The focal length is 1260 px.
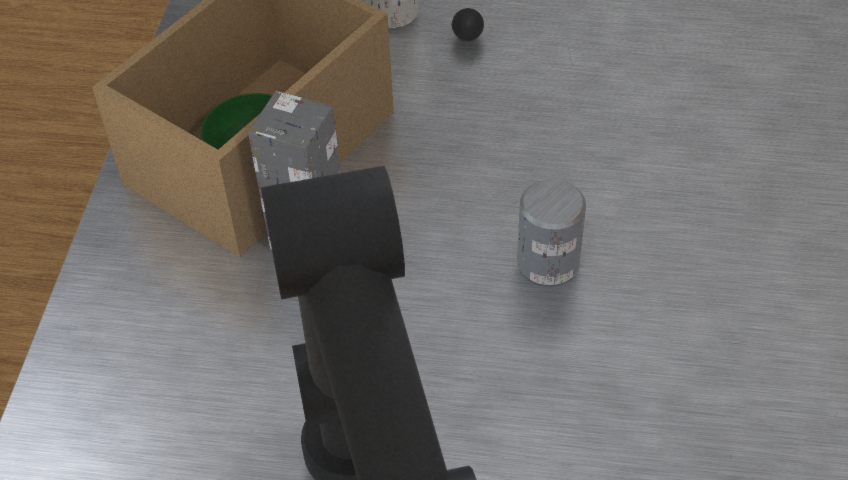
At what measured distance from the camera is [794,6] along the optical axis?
5.825ft

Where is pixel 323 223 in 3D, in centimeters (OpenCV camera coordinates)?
(-6.7, -1.1, 84.5)

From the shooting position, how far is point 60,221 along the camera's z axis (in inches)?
94.39

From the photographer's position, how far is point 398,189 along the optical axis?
1577 millimetres

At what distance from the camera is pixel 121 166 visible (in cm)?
155.9

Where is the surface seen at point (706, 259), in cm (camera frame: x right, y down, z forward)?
(33.4, 2.3, 149.5)

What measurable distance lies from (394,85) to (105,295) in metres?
0.480

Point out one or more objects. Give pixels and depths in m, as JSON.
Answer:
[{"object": "ball", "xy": [467, 24], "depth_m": 1.714}]

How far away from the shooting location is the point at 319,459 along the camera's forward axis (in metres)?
1.299

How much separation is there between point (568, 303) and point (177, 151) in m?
0.480

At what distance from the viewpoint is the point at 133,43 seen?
8.896 feet

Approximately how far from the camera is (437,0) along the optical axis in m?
1.804

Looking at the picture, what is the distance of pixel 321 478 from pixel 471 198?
429 millimetres

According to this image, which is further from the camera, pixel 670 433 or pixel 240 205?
pixel 240 205

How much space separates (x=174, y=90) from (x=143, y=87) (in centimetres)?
5.8

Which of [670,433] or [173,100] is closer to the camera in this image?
[670,433]

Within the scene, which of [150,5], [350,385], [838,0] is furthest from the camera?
[150,5]

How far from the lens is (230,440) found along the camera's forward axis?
4.449ft
